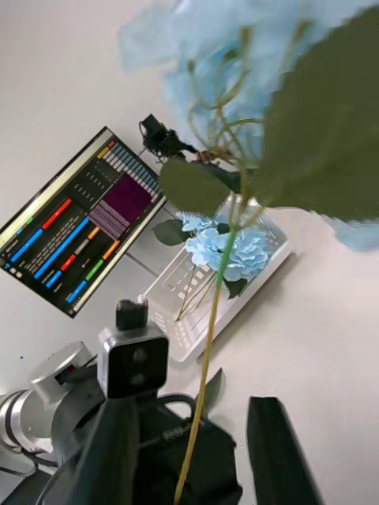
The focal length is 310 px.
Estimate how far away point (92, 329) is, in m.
2.62
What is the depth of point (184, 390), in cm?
61.8
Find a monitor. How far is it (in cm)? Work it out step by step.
Pixel: (80, 221)
Edges: (27, 286), (134, 152)
Size in pixels = sqrt((134 - 27)^2 + (286 - 152)^2) = 171 px
Actual size: about 108.0 cm
Distance = focal length * actual size / size in pixels = 310 * 108.0 / 171 = 195.8 cm
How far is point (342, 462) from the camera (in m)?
0.32
